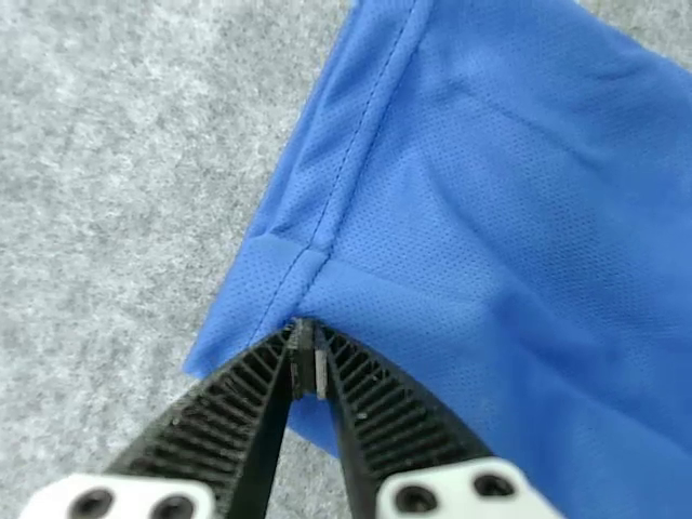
the depth at the spot at pixel column 436, row 285? Measure in mm. Answer: Its depth is about 134 millimeters.
At what distance from the camera does the spot at pixel column 194, row 488 appear? Measure in mm. Answer: Its depth is about 73 millimeters.
What's the depth to the spot at pixel column 216, row 408? Measure in mm. Answer: It's 93 millimeters away.
